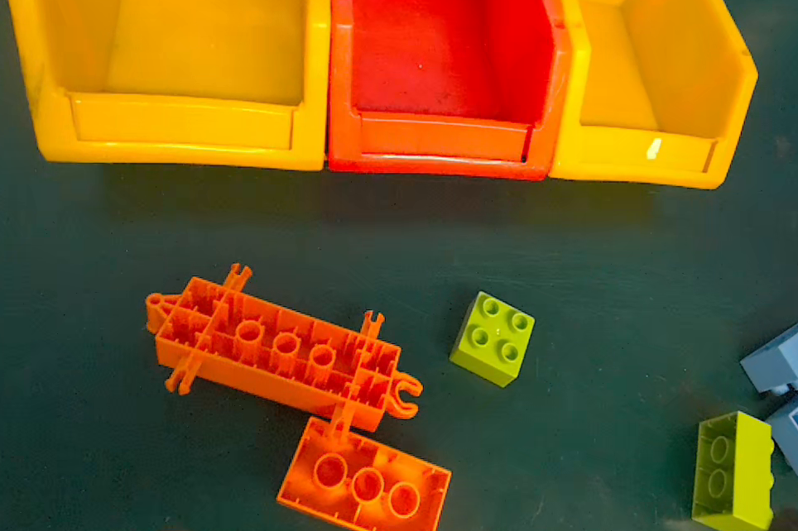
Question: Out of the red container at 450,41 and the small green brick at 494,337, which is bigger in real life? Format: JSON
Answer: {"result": "red container"}

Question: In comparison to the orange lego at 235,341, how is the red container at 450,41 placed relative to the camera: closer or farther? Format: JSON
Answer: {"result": "farther"}

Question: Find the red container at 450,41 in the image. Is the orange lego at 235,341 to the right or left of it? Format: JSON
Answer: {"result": "left"}

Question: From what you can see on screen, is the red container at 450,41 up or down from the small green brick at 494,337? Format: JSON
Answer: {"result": "up"}

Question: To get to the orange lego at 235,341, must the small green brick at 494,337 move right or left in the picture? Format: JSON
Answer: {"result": "left"}

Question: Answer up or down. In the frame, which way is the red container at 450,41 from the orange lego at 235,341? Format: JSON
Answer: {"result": "up"}

